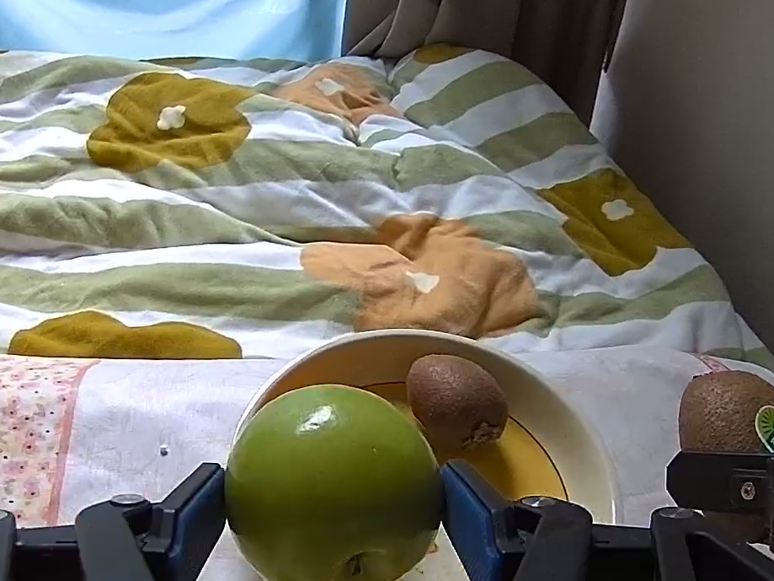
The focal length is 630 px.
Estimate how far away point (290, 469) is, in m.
0.128
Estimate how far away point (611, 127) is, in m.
1.307
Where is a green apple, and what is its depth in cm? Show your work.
Position in the image: (333, 480)
Edge pixels: (226, 491), (441, 491)
Apparent span = 441 - 226 = 215 px
Physical span ≈ 4.7 cm
Depth = focal length · physical span / apparent span = 630 · 4.7 / 215 = 13.8 cm
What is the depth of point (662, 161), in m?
1.143
